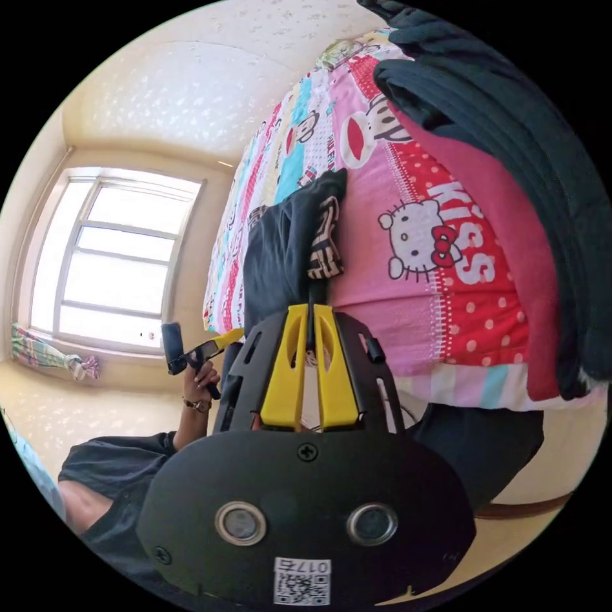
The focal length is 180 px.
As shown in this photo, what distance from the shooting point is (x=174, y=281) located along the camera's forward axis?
1.36m

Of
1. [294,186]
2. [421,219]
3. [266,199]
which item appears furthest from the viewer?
[266,199]

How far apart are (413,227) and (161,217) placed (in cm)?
216.7

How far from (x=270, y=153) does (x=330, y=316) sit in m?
0.80

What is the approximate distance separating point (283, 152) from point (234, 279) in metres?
0.46

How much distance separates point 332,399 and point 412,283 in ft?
0.40

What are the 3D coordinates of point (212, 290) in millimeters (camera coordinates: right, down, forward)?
(-558, -98, 1000)

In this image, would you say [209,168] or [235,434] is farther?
[209,168]

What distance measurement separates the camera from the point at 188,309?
4.623 ft

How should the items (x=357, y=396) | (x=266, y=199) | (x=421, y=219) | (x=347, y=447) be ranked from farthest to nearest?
(x=266, y=199)
(x=421, y=219)
(x=357, y=396)
(x=347, y=447)

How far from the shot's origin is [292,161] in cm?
41.7

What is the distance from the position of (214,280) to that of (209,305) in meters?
0.17

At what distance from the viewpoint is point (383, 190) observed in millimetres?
174

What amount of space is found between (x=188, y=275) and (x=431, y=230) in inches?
68.80

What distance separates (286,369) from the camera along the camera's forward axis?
0.07 metres

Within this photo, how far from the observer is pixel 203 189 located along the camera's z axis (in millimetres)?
1448

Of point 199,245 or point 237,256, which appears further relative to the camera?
point 199,245

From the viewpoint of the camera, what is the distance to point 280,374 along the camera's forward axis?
0.07 metres

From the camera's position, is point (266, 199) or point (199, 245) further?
point (199, 245)

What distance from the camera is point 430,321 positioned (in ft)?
0.41

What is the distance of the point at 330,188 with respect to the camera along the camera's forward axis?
0.22m

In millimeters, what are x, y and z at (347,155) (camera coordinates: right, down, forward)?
(69, -254, 240)

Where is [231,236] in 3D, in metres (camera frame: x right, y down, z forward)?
(-0.375, -0.350, 0.832)
